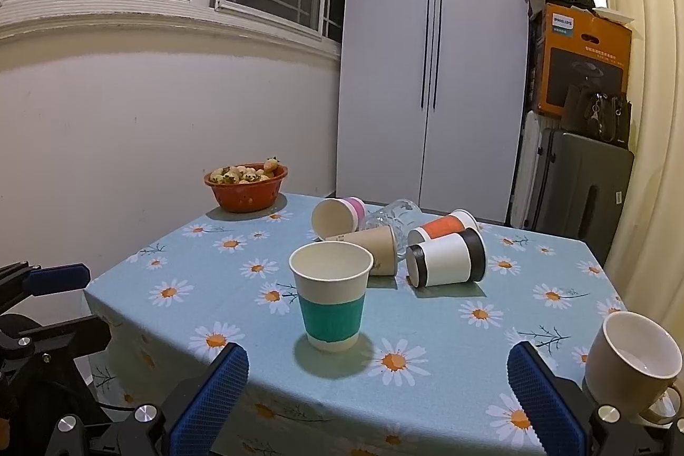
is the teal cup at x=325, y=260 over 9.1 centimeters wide nope
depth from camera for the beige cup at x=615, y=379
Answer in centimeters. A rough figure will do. about 21 centimeters
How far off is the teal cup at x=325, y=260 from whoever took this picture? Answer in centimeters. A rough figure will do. about 32 centimeters
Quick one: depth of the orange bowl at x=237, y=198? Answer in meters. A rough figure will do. about 0.59 meters
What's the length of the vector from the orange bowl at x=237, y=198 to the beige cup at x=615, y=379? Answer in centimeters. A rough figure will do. about 65 centimeters
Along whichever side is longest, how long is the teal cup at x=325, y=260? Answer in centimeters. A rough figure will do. about 10 centimeters
